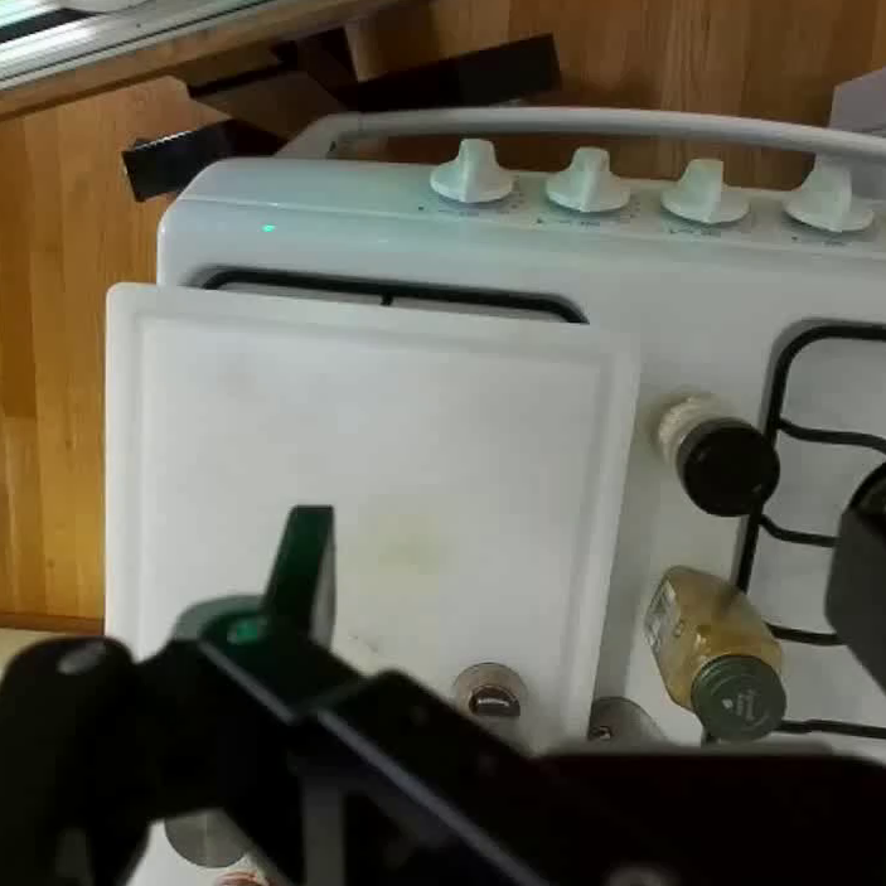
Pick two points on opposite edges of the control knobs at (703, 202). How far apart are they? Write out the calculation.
Actual size ≈ 3.9 cm
Edges: (683, 170), (717, 224)
Apparent size = sqrt((717 - 683)^2 + (224 - 170)^2) = 64 px
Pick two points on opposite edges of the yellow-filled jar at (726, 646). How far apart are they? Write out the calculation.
Actual size ≈ 6.0 cm
Edges: (665, 686), (764, 622)
Apparent size = sqrt((764 - 665)^2 + (686 - 622)^2) = 118 px
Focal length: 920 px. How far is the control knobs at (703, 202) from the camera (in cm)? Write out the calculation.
Distance = focal length * actual size / apparent size = 920 * 3.9 / 64 = 56.1 cm
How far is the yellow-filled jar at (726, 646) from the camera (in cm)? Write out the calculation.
Distance = focal length * actual size / apparent size = 920 * 6.0 / 118 = 46.8 cm
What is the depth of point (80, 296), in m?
1.49
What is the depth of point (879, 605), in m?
0.14
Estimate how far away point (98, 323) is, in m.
1.49
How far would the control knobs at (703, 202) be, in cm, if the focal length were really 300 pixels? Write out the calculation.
Distance = focal length * actual size / apparent size = 300 * 3.9 / 64 = 18.3 cm
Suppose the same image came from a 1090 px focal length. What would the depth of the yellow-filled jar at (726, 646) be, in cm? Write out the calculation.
Distance = focal length * actual size / apparent size = 1090 * 6.0 / 118 = 55.4 cm
